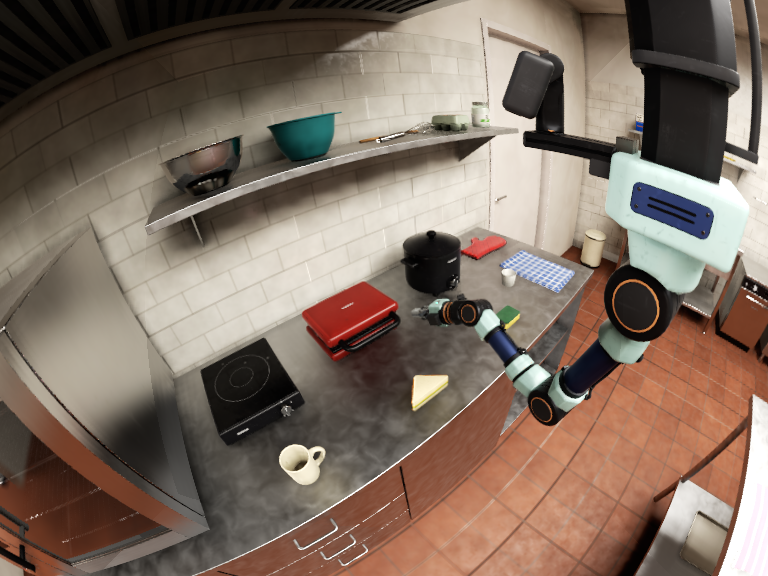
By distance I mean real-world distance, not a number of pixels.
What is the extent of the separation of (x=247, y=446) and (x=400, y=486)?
0.48 metres

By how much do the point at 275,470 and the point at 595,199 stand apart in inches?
146.26

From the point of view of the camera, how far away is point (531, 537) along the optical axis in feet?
3.30

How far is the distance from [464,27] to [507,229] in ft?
5.01

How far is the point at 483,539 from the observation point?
105.9cm

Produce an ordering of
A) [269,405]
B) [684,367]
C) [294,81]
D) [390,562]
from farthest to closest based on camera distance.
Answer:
[684,367]
[390,562]
[294,81]
[269,405]

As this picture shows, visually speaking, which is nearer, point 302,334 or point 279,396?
point 279,396

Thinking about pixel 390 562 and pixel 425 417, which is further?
pixel 390 562

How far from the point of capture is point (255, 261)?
3.516 ft

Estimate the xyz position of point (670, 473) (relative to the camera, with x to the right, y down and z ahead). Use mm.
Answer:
(1693, 1096, 976)

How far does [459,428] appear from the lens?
0.87 metres

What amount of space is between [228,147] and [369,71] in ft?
2.36

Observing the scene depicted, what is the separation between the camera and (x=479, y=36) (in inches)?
48.81

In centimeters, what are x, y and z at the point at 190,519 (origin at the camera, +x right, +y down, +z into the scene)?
(-43.9, 52.5, 44.9)

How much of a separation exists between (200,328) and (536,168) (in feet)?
8.54

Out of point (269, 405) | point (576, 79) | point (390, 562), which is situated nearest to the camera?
point (269, 405)

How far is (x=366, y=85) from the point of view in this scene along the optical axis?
3.402ft

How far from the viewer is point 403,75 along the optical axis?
3.635 ft

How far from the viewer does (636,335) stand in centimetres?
31.6

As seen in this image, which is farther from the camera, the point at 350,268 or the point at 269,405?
the point at 350,268

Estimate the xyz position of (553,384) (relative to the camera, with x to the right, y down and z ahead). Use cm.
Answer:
(34.4, 19.6, 53.2)

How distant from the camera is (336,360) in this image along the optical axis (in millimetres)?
1002

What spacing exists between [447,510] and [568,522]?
0.65 m
